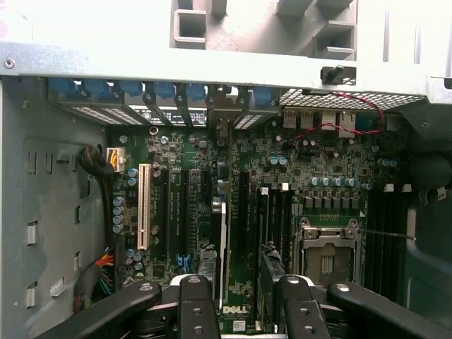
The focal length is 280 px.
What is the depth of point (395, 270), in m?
0.31
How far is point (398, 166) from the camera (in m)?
0.31
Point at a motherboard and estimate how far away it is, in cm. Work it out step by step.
Location: (205, 203)
Edges: (114, 231), (367, 215)
Span in pixels = sqrt((367 - 114)^2 + (231 - 215)^2) = 254 px
Real span: about 27.3 cm
Depth = focal length * real span / span in pixels = 280 * 27.3 / 254 = 30.1 cm
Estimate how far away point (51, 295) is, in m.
0.19
